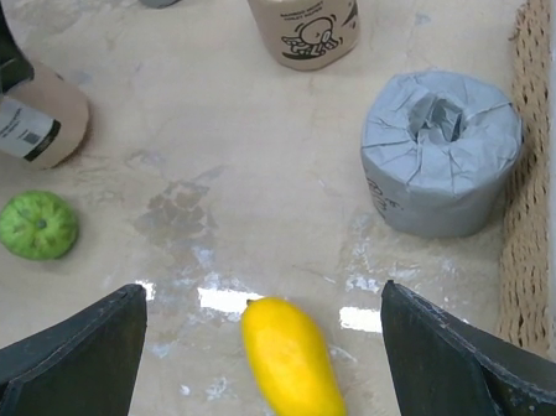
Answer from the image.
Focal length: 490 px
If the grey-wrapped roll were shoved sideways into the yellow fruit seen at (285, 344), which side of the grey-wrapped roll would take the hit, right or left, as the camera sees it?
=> left
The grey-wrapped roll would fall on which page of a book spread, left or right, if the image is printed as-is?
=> right
